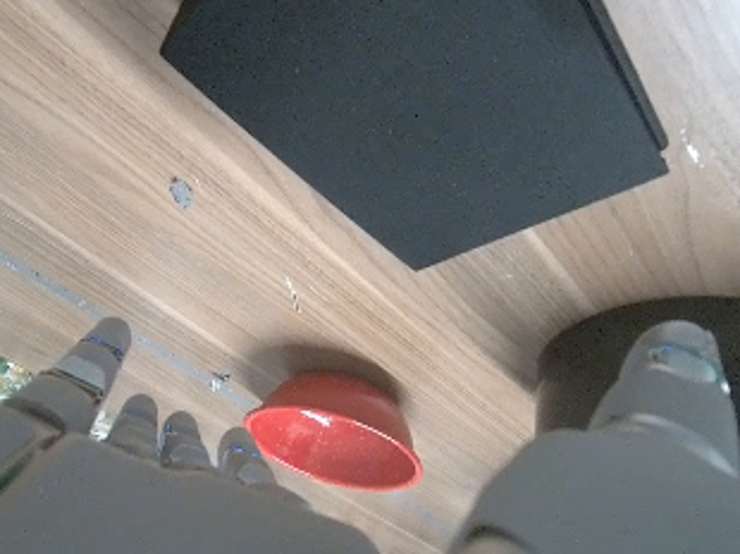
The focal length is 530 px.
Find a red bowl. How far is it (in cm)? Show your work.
Location: (368, 457)
Edges: (268, 397), (421, 466)
Size in pixels = √((421 − 268)² + (466 − 397)²) = 168 px
Actual size ≈ 14.9 cm
Depth = focal length × actual size ÷ size in pixels = 530 × 14.9 ÷ 168 = 47.0 cm
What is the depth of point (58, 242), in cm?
42.1
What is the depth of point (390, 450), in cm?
49.4
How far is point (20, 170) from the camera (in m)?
0.358
